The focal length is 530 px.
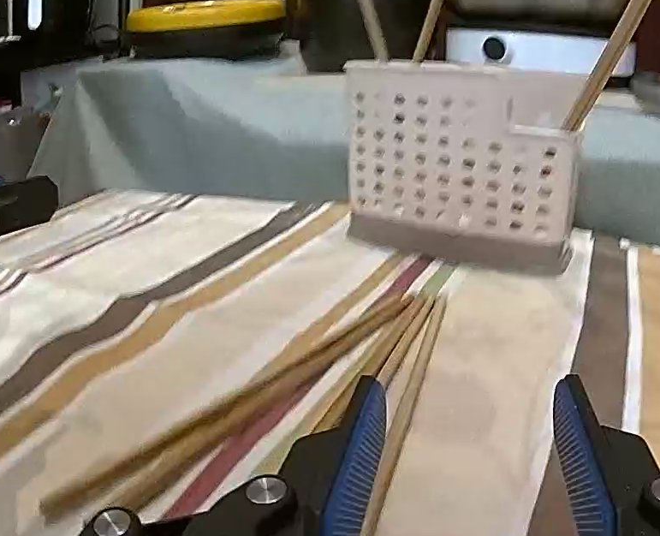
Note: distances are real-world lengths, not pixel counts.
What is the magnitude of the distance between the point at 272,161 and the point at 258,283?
11.91 inches

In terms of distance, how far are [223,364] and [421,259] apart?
0.613 ft

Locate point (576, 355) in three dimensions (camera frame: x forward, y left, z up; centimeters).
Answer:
(26.8, -13.5, -5.0)

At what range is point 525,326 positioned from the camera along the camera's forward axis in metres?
0.303

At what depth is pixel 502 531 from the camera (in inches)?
6.68

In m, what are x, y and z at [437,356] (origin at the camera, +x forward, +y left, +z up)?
(0.282, -0.058, -0.049)

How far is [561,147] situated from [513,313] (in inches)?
4.77

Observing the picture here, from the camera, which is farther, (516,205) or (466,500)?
(516,205)

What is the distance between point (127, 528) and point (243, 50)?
0.872m

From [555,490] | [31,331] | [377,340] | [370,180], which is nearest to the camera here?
[555,490]

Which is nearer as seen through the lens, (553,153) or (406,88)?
(553,153)

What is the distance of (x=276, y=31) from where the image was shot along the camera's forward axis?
0.875m

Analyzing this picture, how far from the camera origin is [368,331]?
309 millimetres

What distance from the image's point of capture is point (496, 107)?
0.340 metres

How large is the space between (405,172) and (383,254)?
2.65 inches

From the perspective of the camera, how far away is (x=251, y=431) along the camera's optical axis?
23.5cm

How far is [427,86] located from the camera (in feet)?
1.190

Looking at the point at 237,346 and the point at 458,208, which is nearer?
the point at 237,346

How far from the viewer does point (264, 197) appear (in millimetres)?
674

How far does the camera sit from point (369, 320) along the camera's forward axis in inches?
12.49

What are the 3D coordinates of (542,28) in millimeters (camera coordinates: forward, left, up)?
(517, -227, 274)

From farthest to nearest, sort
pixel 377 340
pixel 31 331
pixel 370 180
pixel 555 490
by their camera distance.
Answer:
pixel 370 180, pixel 31 331, pixel 377 340, pixel 555 490

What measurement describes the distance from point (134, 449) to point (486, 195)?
0.288 metres
